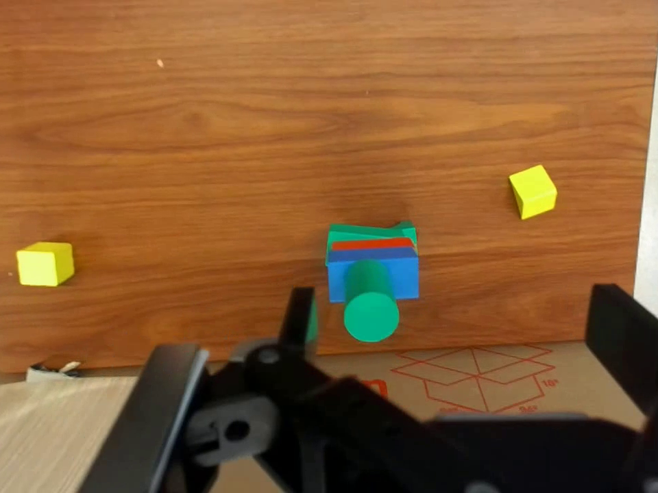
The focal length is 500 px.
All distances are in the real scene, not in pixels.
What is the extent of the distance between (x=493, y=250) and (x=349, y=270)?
173mm

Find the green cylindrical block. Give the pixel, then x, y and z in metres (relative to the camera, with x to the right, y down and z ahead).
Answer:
[371,317], at (0.024, 0.039, 0.275)

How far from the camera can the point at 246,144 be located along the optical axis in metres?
0.42

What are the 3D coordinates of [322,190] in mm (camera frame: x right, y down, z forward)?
(-5, -47, 429)

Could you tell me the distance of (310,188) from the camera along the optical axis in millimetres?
429

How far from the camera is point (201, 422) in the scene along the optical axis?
0.364 ft

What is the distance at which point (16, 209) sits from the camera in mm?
448

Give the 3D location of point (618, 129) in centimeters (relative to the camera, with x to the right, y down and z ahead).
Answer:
(24.3, -9.8, 40.4)

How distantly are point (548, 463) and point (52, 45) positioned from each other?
456 mm

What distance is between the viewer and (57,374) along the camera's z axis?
478mm

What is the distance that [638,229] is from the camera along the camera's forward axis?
424mm

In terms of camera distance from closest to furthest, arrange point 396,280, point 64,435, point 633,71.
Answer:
point 396,280 < point 633,71 < point 64,435

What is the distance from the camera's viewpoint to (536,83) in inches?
15.68

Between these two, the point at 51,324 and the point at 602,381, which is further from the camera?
the point at 51,324

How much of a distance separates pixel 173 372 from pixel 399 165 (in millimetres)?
341

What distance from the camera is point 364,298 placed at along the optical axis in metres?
0.27

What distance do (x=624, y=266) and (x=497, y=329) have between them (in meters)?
0.13

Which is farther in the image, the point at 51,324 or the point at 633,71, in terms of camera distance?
the point at 51,324
